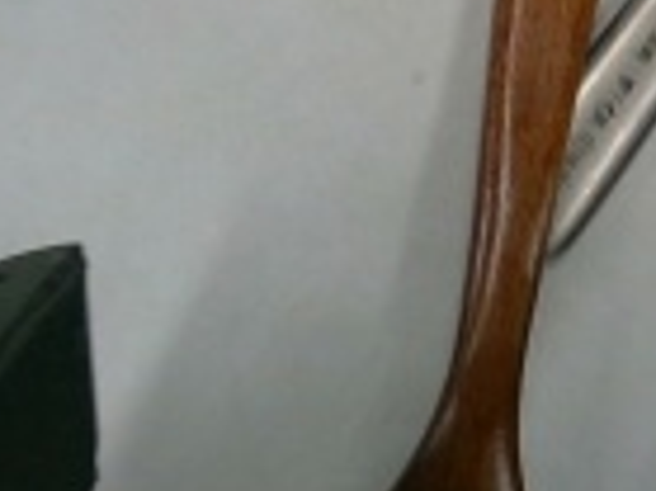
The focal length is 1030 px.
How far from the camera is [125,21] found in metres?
0.135

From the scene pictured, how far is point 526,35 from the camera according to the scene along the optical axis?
0.130 metres

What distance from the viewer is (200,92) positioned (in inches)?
5.29

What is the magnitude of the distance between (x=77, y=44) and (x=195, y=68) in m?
0.016

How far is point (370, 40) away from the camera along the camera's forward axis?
0.136 metres

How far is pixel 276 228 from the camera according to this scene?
134 mm

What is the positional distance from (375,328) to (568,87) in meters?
0.040

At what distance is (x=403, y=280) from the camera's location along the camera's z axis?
134 millimetres

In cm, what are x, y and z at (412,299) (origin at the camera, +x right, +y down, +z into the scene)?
(1.1, 0.7, 13.4)

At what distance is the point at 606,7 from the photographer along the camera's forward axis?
13.7cm

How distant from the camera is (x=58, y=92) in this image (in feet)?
0.438

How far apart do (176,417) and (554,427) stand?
4.9 cm

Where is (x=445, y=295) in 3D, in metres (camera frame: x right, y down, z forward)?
(0.016, 0.006, 0.134)

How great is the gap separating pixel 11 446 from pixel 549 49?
3.31 inches

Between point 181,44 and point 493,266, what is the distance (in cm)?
5.0

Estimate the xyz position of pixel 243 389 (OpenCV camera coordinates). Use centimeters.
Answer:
(-1.1, 1.8, 13.2)

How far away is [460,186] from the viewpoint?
13.5 cm

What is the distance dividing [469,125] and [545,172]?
0.044 feet
